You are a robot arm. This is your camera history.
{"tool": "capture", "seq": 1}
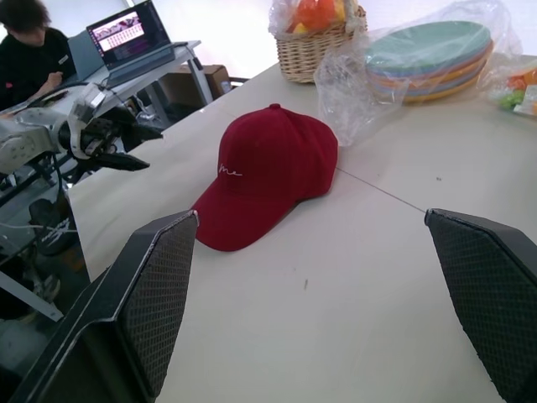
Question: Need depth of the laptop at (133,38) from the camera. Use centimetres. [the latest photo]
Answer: 155.1 centimeters

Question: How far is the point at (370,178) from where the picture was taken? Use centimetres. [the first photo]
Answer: 46.7 centimeters

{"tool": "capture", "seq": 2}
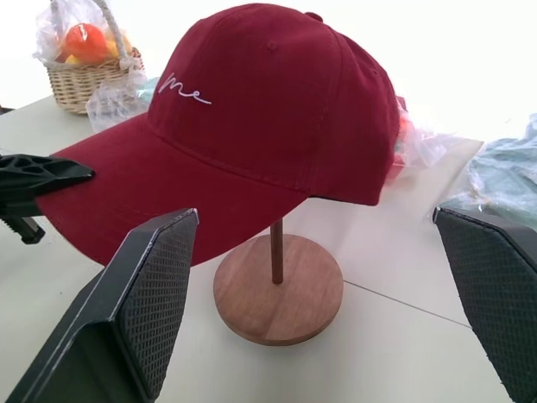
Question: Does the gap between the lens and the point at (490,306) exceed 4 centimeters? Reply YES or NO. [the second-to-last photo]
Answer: YES

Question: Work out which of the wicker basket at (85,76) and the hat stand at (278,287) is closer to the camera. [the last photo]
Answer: the hat stand

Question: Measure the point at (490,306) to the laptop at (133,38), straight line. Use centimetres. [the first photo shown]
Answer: 179.8 centimeters

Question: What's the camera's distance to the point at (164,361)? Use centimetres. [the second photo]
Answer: 7.3 centimeters

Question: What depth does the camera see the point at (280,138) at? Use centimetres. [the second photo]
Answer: 19.2 centimeters

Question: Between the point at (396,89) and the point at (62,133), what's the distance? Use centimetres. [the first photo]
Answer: 50.1 centimeters

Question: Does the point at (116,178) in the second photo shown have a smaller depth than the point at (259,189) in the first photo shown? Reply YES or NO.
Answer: YES

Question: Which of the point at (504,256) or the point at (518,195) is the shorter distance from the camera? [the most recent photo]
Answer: the point at (504,256)

